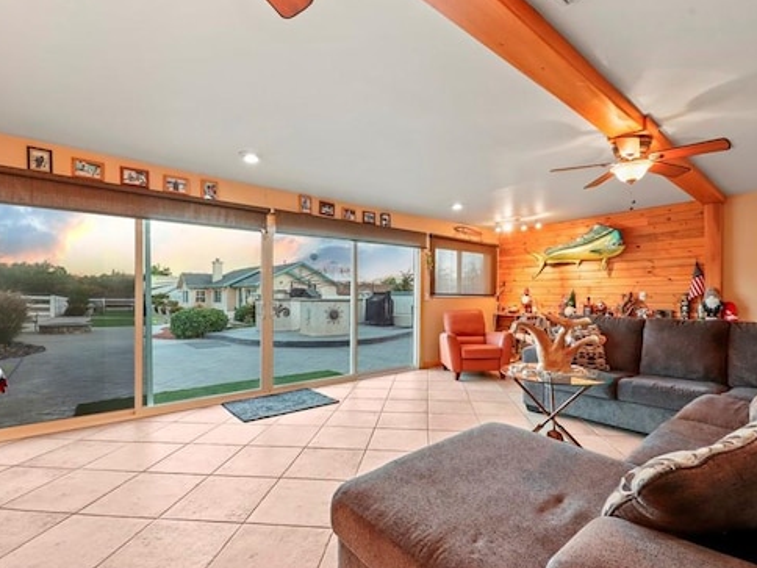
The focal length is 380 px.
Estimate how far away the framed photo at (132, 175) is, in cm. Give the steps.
Opposite edges: (120, 175), (148, 179)
True span ≈ 24.7 cm
Span in pixels = √((148 - 120)² + (179 - 175)²) = 28 px
Depth = focal length × true span / span in pixels = 380 × 24.7 / 28 = 335.2 cm
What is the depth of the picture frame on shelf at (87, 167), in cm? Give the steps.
Opposite edges: (72, 166), (104, 171)
True span ≈ 25.9 cm
Span in pixels = √((104 - 72)² + (171 - 166)²) = 32 px
Depth = focal length × true span / span in pixels = 380 × 25.9 / 32 = 307.6 cm
